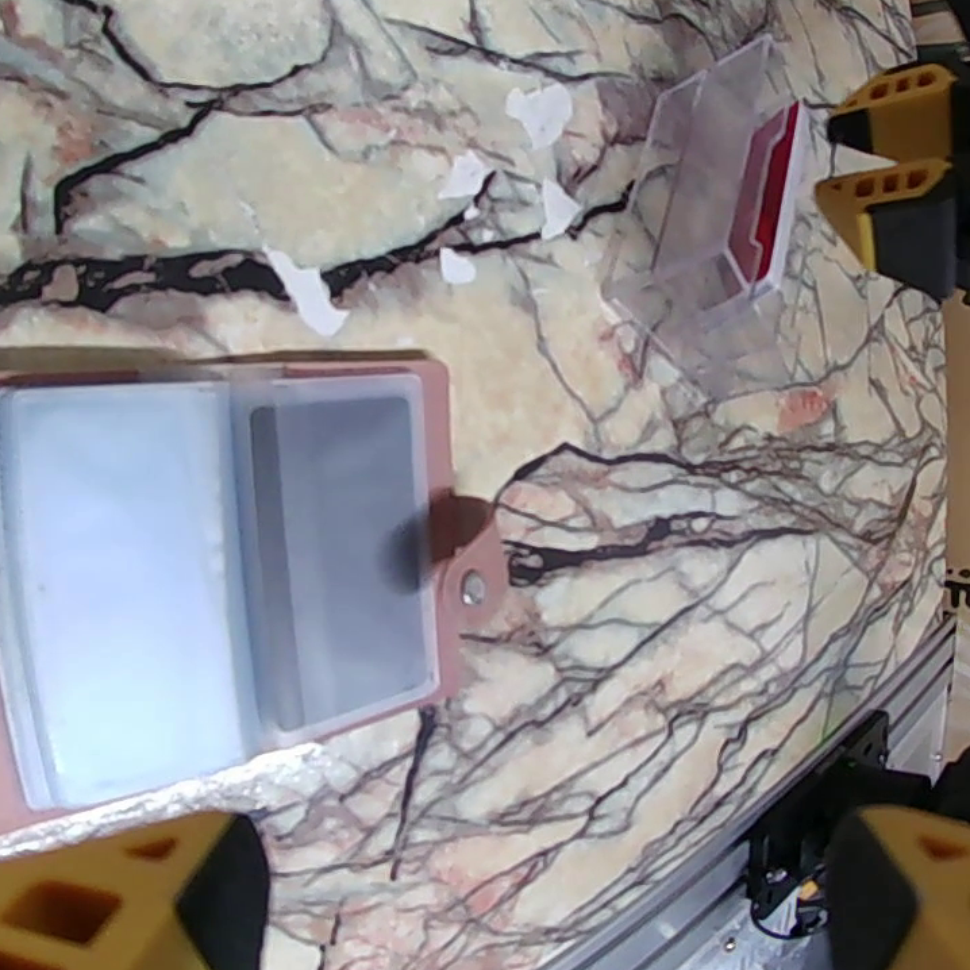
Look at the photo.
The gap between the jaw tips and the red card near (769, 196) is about 11 in.
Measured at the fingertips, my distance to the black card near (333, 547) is 6 in.
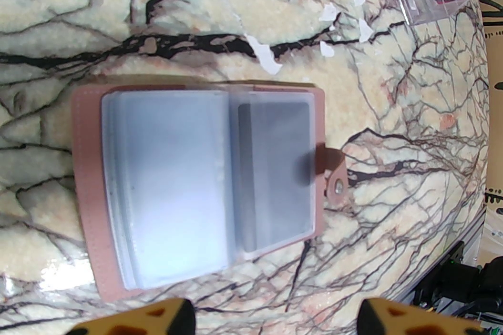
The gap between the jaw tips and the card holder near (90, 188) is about 3 in.
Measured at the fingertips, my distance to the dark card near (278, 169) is 4 in.
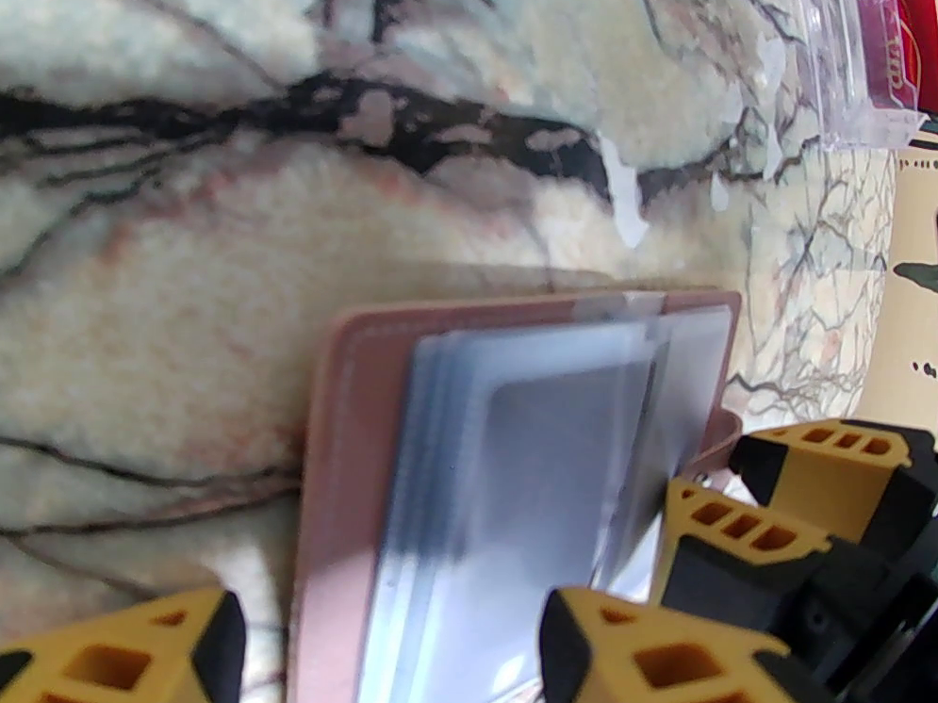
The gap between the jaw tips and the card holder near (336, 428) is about 1 in.
